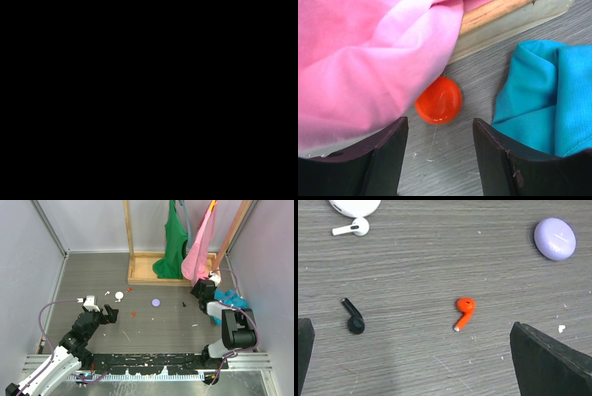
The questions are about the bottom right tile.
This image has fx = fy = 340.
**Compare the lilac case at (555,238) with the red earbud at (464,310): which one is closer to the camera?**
the red earbud

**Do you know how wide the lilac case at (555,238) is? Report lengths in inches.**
2.0in

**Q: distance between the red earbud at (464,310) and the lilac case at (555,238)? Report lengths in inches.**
5.5in

